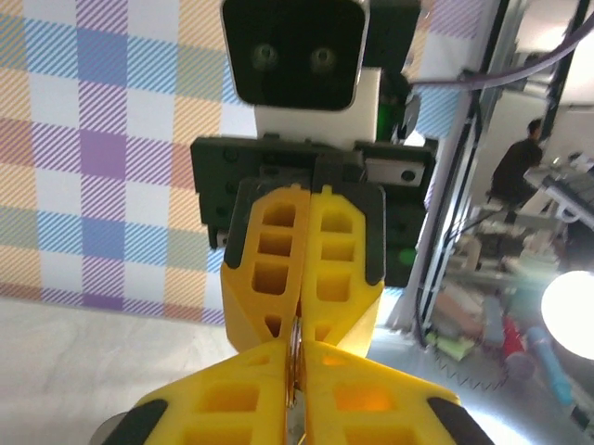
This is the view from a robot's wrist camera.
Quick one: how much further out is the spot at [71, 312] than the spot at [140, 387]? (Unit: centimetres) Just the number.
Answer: 14.6
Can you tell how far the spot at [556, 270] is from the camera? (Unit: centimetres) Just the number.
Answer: 116.9
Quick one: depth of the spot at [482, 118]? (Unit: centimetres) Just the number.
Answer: 65.9
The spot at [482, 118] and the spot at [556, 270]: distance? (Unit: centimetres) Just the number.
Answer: 79.9
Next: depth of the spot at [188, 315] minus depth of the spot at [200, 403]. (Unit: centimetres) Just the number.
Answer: 74.9
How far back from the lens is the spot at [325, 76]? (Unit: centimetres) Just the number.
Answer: 12.3
